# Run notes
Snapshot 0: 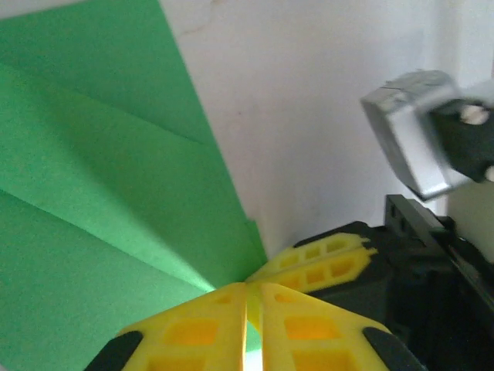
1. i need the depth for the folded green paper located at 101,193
3.9 inches
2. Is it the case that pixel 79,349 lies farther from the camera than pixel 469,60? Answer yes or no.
no
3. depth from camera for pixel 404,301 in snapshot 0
4.4 inches
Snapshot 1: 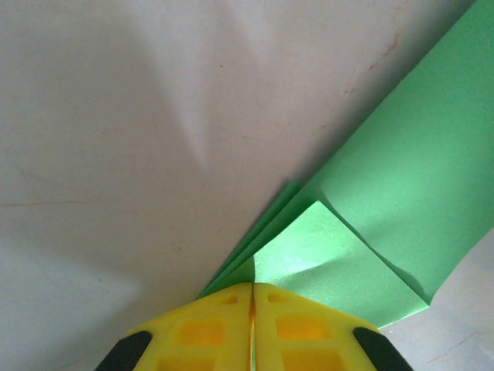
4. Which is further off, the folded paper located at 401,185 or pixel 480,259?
pixel 480,259
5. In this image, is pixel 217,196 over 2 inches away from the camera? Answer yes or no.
yes
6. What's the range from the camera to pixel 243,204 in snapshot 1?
3.3 inches
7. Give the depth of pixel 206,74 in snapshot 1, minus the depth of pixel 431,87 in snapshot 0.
-1.1 inches
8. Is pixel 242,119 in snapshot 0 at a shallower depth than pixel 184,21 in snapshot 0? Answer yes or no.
no
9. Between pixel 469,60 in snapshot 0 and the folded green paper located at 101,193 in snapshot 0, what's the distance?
17.6 inches
